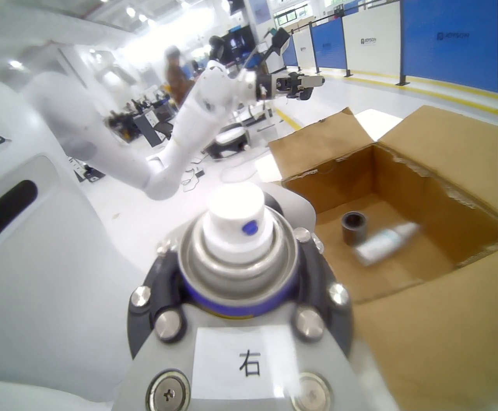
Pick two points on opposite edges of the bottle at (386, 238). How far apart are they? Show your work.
True span ≈ 5.1 cm
Edges: (381, 230), (394, 251)
Apparent span = √((394 − 381)² + (251 − 230)²) = 25 px
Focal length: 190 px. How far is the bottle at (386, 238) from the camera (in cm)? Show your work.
Depth = focal length × true span / apparent span = 190 × 5.1 / 25 = 38.8 cm
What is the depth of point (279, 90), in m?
0.442
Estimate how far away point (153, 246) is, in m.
1.976
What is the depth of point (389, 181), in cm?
41.6
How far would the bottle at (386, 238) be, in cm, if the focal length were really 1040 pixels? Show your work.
Depth = focal length × true span / apparent span = 1040 × 5.1 / 25 = 212.2 cm
